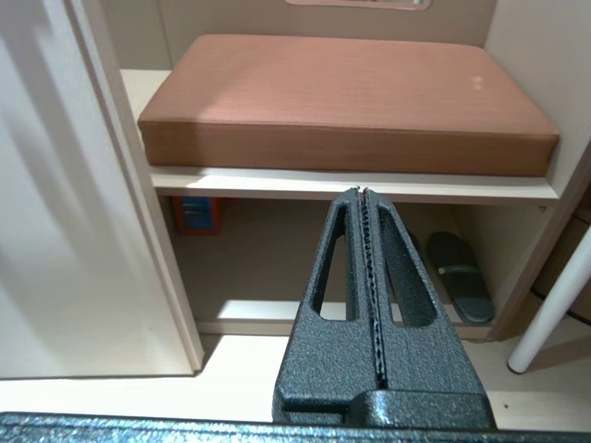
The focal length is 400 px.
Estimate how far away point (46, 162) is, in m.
0.489
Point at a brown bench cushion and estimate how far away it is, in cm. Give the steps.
Pixel: (269, 100)
Opposite edges: (152, 98), (538, 110)
Span in the image = √((538 - 152)² + (110 - 98)²) = 386 px
Actual span ≈ 64.4 cm
Depth = focal length · actual span / span in the image = 400 · 64.4 / 386 = 66.7 cm
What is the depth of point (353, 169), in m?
0.664
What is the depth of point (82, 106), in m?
0.444
